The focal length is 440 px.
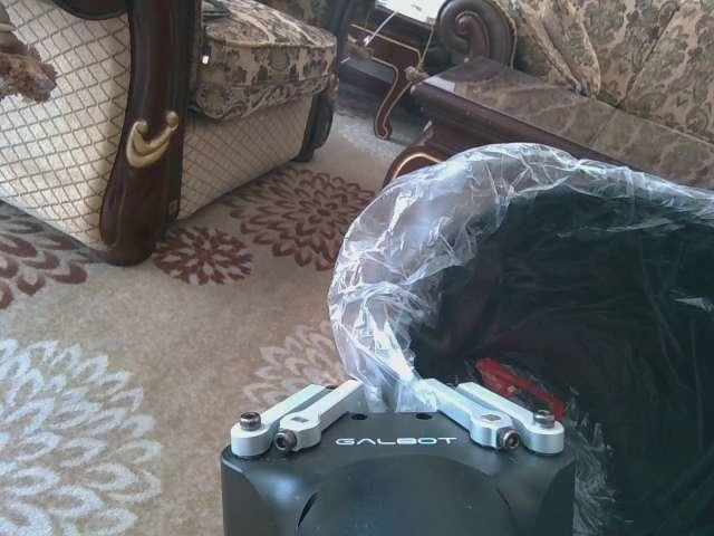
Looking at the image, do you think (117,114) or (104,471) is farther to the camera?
(117,114)

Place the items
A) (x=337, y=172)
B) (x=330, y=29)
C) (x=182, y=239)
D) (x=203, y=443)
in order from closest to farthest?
(x=203, y=443)
(x=182, y=239)
(x=330, y=29)
(x=337, y=172)

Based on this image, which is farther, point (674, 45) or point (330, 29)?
point (674, 45)

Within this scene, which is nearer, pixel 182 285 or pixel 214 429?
pixel 214 429

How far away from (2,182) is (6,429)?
0.45m

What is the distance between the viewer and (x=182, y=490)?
1.886 feet

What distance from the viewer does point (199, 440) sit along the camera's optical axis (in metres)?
0.64

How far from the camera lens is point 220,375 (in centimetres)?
73.6

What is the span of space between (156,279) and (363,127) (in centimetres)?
144.8

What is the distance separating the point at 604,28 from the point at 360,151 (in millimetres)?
1243

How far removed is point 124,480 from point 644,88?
7.904 feet

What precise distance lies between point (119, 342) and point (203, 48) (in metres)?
0.53

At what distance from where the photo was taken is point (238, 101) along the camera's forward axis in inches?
34.37

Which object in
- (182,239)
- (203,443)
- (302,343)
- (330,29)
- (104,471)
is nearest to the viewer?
(104,471)

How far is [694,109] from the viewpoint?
1.94m

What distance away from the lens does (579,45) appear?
165.9 centimetres

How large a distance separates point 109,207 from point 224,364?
0.34 meters

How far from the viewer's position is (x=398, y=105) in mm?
1967

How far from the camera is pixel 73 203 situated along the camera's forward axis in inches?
29.05

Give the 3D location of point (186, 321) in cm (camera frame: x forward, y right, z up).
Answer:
(80.9, -31.8, -8.5)

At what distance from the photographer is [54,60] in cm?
65.5

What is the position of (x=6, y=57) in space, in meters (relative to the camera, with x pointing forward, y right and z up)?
(0.484, -0.392, 0.242)

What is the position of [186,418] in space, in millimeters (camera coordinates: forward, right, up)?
(657, -259, -215)
